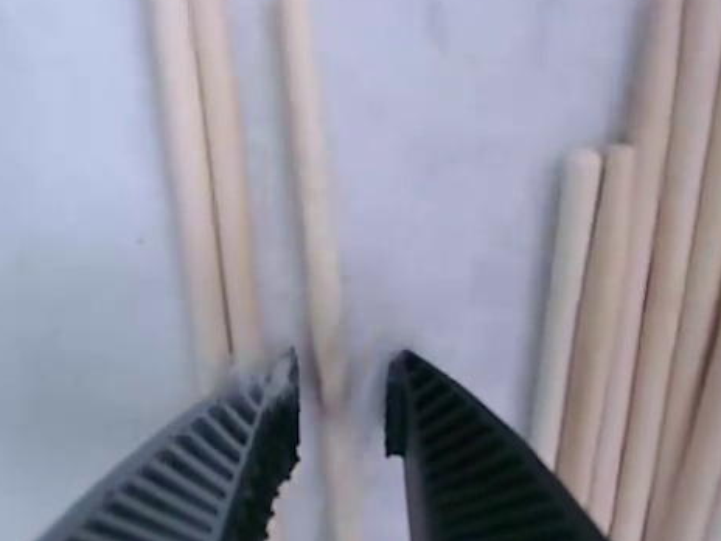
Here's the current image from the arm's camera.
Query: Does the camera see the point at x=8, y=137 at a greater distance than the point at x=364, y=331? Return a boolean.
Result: False
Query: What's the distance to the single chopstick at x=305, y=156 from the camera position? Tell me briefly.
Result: I'd say 0.127 meters.
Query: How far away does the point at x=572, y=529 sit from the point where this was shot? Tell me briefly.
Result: 0.092 meters or so.
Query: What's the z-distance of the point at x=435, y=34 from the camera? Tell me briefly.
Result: Its depth is about 0.124 meters.
